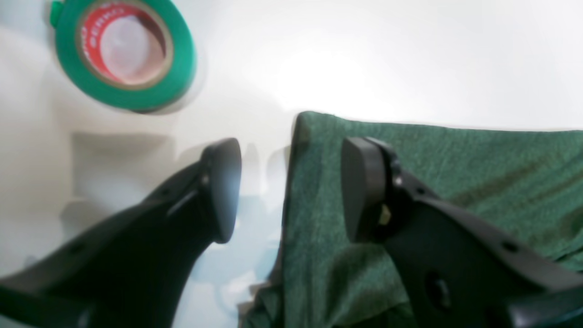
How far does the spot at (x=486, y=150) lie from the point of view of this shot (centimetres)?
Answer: 17.4 centimetres
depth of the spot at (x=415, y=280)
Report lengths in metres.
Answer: 0.076 metres
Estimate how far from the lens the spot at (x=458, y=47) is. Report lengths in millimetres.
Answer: 155 millimetres
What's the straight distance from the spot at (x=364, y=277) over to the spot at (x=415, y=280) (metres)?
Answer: 0.094 metres
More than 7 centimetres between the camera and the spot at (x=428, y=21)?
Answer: yes
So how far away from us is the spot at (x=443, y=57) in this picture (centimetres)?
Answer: 15.5 centimetres
